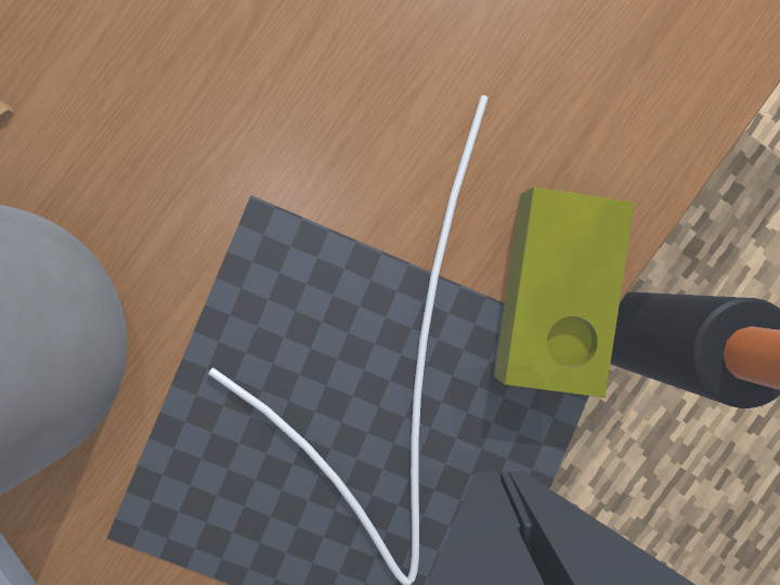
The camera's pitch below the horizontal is 87°.
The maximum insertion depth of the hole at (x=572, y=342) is 1.0 centimetres.
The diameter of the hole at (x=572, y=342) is 4.0 centimetres.
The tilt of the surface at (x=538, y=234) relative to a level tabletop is 0°.
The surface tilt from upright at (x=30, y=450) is 0°.
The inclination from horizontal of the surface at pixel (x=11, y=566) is 90°.
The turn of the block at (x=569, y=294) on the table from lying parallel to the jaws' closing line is 81°.
